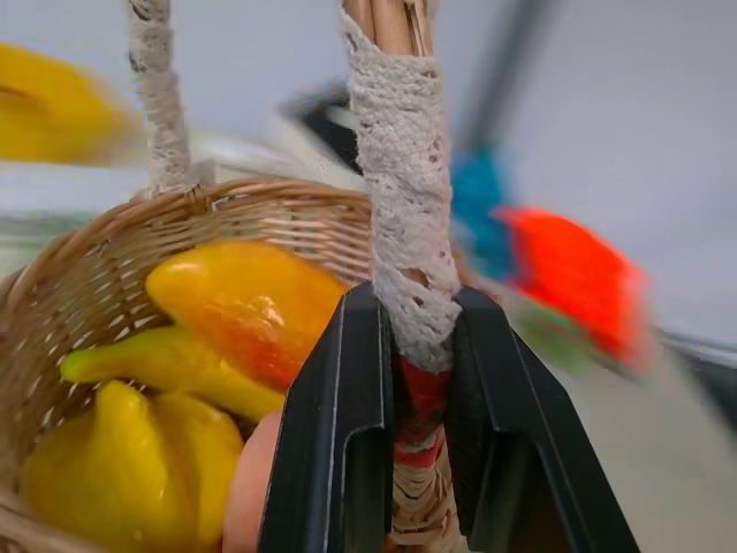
[request] Tell me if the spot at (196, 468) is beyond 0.1m from the camera. Reply YES or NO.
[reply] YES
[request] Estimate how far from the lens the spot at (118, 519) is. I need it in m.
[reply] 0.158
[request] The spot at (442, 156) nearer to the lens than the lemon located at (114, 472)? Reply YES or NO.
[reply] YES
[request] Quick one: the yellow-and-red mango located at (248, 302) or the spot at (448, 271), which is farther out from the camera?
[reply] yellow-and-red mango located at (248, 302)
[request] In three-dimensional space, how far apart are the yellow-and-red mango located at (248, 302) and the spot at (118, 519)? I need it in m.
[reply] 0.089
[request] The banana located at (173, 364) is less than 0.09m from camera, true? Reply YES or NO.
[reply] NO
